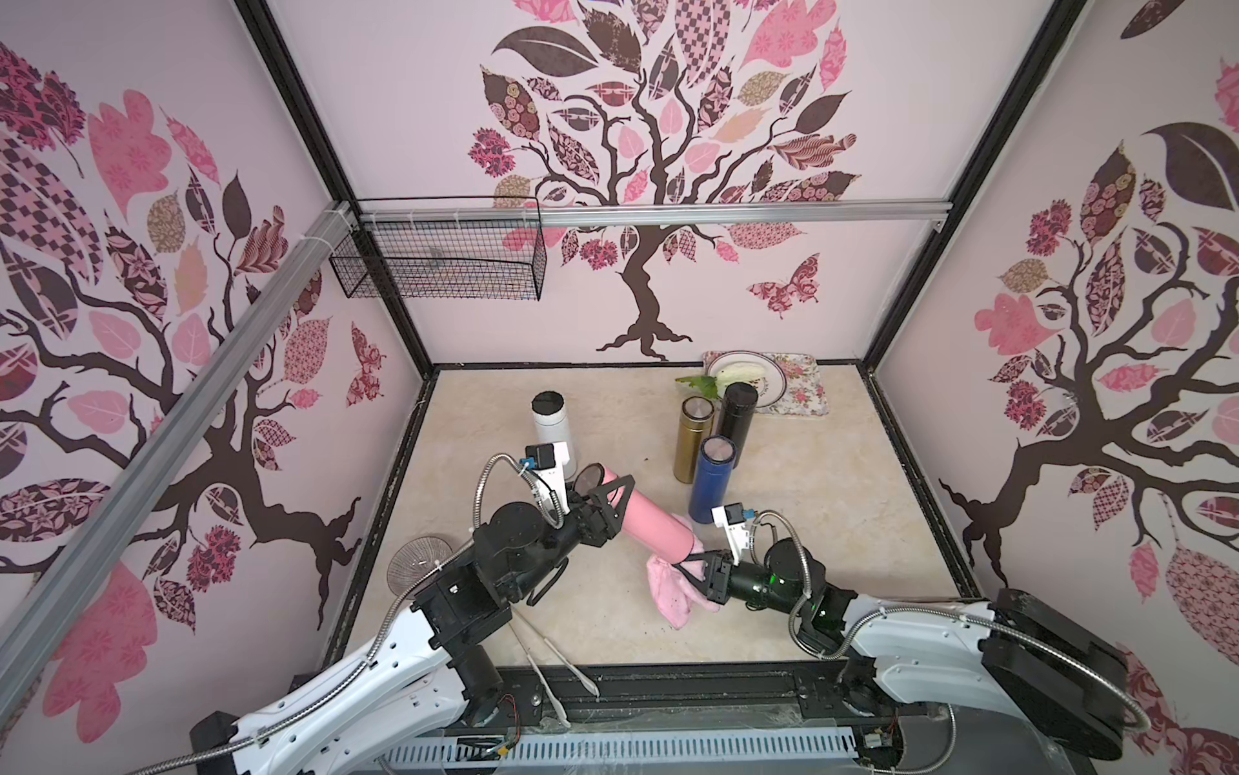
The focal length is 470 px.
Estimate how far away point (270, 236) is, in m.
0.733
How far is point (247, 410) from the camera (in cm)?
69.0
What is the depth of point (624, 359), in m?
1.240
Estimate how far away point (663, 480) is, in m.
1.020
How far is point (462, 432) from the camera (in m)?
1.103
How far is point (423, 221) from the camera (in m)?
0.922
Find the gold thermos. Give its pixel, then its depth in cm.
(697, 414), 85.3 cm
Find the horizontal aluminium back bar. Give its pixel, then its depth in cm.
(366, 211), 93.2 cm
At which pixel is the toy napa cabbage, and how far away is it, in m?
(728, 373), 1.155 m
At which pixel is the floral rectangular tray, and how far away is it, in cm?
(805, 394), 117.5 cm
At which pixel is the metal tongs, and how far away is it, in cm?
(581, 676), 75.3 cm
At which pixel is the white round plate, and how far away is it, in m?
(752, 367), 1.168 m
